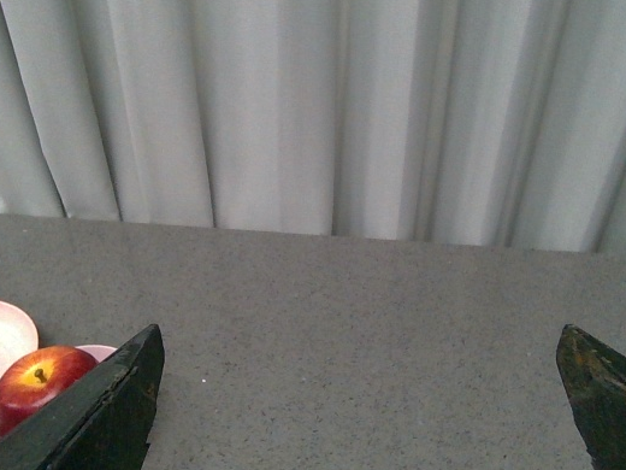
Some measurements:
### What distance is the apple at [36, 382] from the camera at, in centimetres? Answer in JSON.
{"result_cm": 34.9}

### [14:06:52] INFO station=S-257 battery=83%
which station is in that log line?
S-257

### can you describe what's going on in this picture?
a dark grey speckled surface takes up the lower half, with pale grey curtains hanging behind it. at the lower left there's a red apple beside some pale pink, rounded items, partly hidden by a dark gripper finger. another dark finger pokes in from the right, and the middle of the surface is mostly empty.

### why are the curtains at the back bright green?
they're not green, they're a pale grey.

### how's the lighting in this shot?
soft, even and fairly dim

